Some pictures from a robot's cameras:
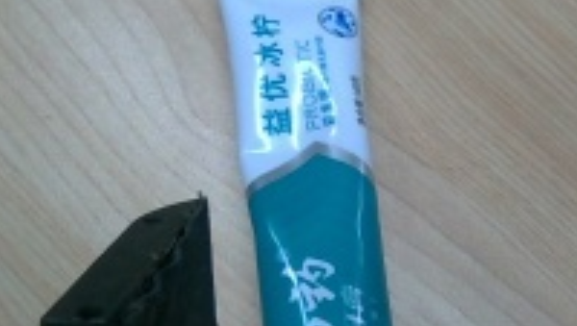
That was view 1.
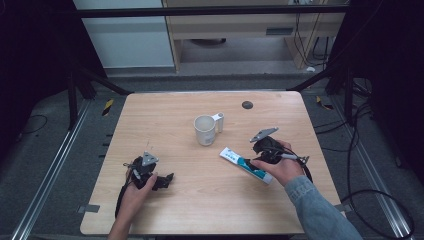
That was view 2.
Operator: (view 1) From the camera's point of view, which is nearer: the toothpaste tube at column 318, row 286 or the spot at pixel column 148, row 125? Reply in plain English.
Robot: I'd say the toothpaste tube at column 318, row 286.
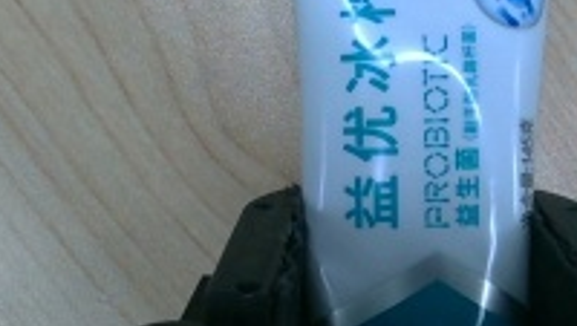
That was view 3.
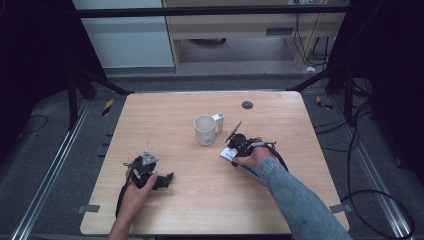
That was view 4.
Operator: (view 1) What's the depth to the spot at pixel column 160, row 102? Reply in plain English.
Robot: Roughly 19.5 cm from the viewpoint.
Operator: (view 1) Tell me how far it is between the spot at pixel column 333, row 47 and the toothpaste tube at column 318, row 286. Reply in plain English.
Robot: Straight line: 7.1 cm.
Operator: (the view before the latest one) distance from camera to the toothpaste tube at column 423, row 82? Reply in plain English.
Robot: The camera is 7.7 cm from the toothpaste tube at column 423, row 82.
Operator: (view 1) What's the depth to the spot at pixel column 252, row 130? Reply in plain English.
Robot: Roughly 17.3 cm from the viewpoint.
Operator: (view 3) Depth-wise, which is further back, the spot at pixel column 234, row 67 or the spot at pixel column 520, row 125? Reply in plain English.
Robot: The spot at pixel column 234, row 67.
